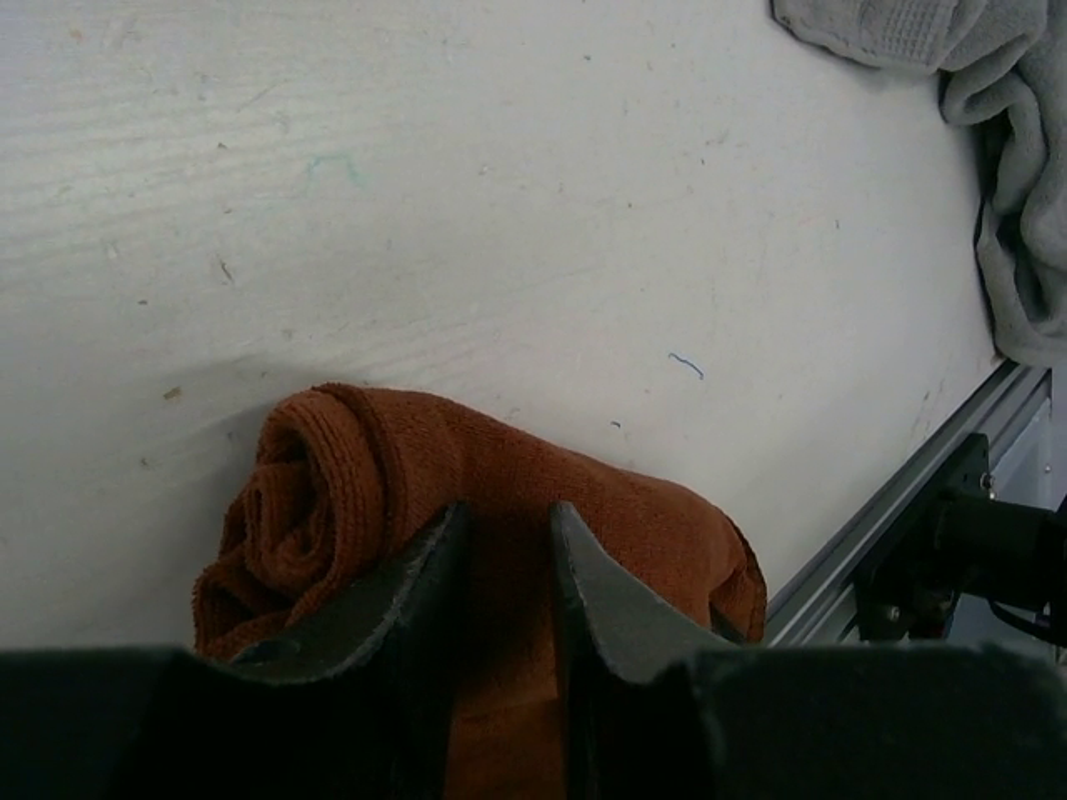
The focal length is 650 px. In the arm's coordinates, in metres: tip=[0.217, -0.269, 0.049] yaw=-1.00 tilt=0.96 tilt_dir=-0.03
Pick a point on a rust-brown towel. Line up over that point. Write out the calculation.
Rust-brown towel: at (384, 467)
Going straight down, the gripper lands at: (508, 512)
Offset right in the image: about -0.029 m
Offset up in the image: about 0.014 m
Image right, in the arm's axes = (cos(yaw), sin(yaw)) = (cos(-1.00), sin(-1.00)) = (0.540, -0.841)
Image up, in the arm's axes = (-sin(yaw), cos(yaw)) = (0.841, 0.540)
Move = offset right * image right + offset up * image up = -0.029 * (0.540, -0.841) + 0.014 * (0.841, 0.540) = (-0.004, 0.032) m
Goal = tip + move = (0.217, -0.269) + (-0.004, 0.032) = (0.213, -0.237) m
Length of the move = sqrt((-0.004)^2 + 0.032^2) = 0.032 m
Lined up already (within 0.02 m)? 0.032 >= 0.02, so no
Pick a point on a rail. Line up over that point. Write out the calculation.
Rail: at (901, 500)
Going straight down, the gripper lands at: (508, 512)
Offset right in the image: about 0.338 m
Offset up in the image: about -0.059 m
Image right, in the arm's axes = (cos(yaw), sin(yaw)) = (cos(-1.00), sin(-1.00)) = (0.540, -0.841)
Image up, in the arm's axes = (-sin(yaw), cos(yaw)) = (0.841, 0.540)
Move = offset right * image right + offset up * image up = 0.338 * (0.540, -0.841) + (-0.059) * (0.841, 0.540) = (0.133, -0.316) m
Goal = tip + move = (0.217, -0.269) + (0.133, -0.316) = (0.350, -0.585) m
Length of the move = sqrt(0.133^2 + (-0.316)^2) = 0.343 m
Lined up already (within 0.02 m)? 0.343 >= 0.02, so no
